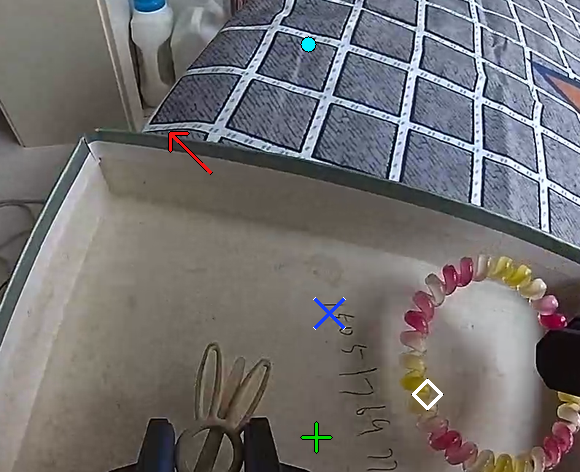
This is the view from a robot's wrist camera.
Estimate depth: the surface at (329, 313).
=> Approx. 15.8cm
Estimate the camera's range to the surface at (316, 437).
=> Approx. 13.7cm
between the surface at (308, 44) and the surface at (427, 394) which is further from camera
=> The surface at (308, 44)
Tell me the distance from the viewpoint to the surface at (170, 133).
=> Approx. 19.2cm
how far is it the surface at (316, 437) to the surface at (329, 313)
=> Approx. 4.3cm
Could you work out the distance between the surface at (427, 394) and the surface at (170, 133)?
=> Approx. 14.9cm
